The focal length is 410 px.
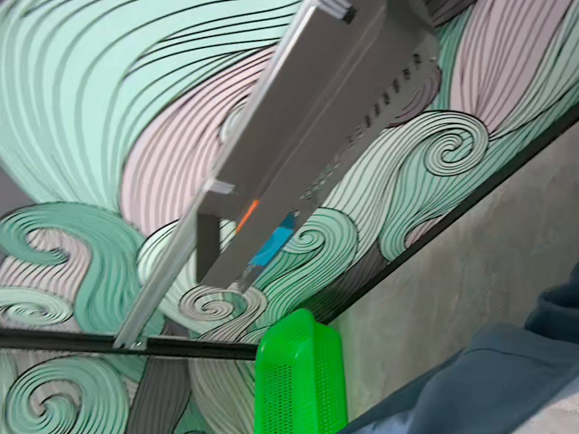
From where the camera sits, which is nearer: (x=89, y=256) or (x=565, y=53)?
(x=565, y=53)

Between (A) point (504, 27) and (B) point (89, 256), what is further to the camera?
(B) point (89, 256)

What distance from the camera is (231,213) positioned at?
63.2cm

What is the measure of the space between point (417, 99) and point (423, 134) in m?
0.060

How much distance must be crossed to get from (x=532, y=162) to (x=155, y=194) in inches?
21.71

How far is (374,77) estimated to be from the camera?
0.332 metres

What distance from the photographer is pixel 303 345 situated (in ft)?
3.088

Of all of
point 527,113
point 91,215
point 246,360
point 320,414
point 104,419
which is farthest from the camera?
point 246,360

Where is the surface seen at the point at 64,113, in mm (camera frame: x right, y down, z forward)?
(-241, -105, 547)

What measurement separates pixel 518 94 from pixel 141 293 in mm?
689

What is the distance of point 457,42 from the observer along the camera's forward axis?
18.71 inches

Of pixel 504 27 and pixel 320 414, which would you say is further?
pixel 320 414

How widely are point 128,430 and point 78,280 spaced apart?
316 millimetres

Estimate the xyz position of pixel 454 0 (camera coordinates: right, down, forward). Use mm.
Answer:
(181, -218, 438)

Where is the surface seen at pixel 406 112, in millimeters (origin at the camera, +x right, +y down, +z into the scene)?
(163, -132, 553)

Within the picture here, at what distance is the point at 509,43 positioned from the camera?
476 mm

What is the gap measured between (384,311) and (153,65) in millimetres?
536

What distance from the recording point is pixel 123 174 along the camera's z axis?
619mm

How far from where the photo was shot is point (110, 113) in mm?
549

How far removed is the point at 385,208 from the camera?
69.9 cm

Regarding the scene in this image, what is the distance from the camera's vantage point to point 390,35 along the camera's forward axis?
0.307 meters

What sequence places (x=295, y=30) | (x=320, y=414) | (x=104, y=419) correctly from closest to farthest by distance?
(x=295, y=30), (x=320, y=414), (x=104, y=419)

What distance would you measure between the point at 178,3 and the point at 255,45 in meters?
0.079
